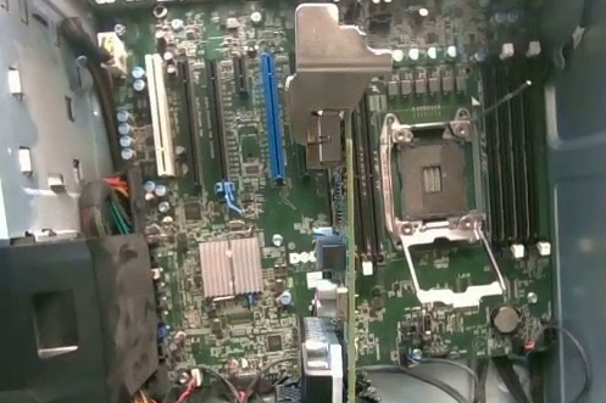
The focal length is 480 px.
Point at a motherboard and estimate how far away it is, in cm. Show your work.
Position in the image: (245, 217)
Opposite edges: (144, 205), (543, 149)
Size in pixels = sqrt((543 - 144)**2 + (205 - 149)**2) = 403 px
True size ~ 30.7 cm
Depth = focal length * true size / size in pixels = 480 * 30.7 / 403 = 36.6 cm
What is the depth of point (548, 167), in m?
0.367
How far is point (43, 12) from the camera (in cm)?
27.1
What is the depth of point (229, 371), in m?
0.369
